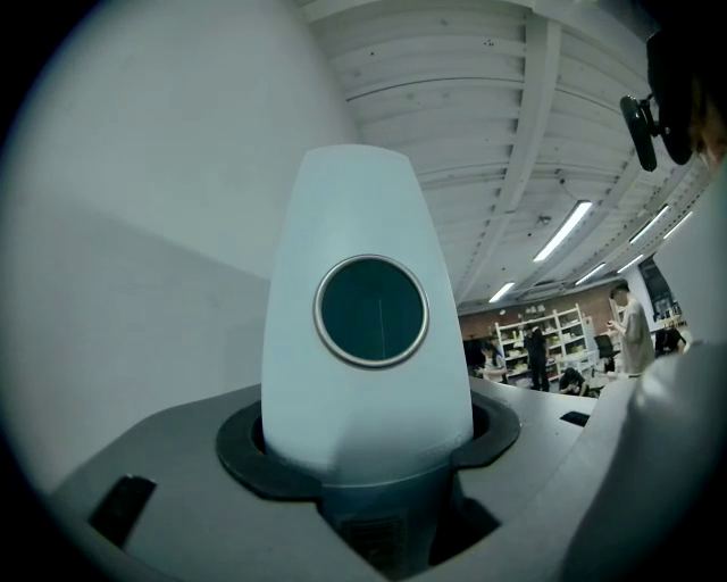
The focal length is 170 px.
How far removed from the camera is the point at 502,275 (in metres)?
3.269

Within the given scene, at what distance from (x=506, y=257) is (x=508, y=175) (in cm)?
193.8

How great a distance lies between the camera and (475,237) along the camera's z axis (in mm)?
2126

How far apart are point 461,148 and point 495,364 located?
9.402 feet

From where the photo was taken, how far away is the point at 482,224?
1891mm

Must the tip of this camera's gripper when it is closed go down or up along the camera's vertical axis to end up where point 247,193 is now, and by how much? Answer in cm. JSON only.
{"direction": "up", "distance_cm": 15.0}

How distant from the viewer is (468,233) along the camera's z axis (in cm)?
205.9

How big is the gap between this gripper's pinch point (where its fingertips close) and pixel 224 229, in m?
0.164

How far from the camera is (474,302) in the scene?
172.45 inches

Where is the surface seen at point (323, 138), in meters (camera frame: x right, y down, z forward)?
(-0.115, -0.394, 0.353)

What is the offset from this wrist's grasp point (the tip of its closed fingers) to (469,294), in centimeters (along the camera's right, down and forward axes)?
(271.6, 9.3, 407.5)

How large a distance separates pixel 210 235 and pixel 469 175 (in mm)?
1897

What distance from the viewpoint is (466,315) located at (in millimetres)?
4474

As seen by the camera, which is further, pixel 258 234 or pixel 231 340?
pixel 258 234

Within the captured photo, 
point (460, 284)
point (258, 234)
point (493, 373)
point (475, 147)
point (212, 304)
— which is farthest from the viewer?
point (460, 284)

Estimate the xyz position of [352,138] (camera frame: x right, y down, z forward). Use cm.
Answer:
(-7.8, -80.0, 73.1)

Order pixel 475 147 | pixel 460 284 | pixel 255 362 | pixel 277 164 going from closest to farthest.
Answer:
pixel 255 362
pixel 277 164
pixel 475 147
pixel 460 284

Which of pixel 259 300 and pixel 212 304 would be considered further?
pixel 259 300

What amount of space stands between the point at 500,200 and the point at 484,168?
0.452 m

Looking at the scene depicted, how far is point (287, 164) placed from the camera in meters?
0.208

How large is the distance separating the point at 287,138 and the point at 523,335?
5686 mm

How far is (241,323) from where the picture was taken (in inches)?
4.73

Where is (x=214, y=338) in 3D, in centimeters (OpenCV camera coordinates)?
(-10.8, 3.4, 9.5)

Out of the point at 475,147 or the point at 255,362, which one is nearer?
the point at 255,362

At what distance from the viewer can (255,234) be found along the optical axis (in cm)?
14.8

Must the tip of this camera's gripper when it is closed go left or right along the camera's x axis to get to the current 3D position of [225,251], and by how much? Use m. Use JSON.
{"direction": "left", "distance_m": 0.123}

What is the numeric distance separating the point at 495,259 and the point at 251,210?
11.631 feet
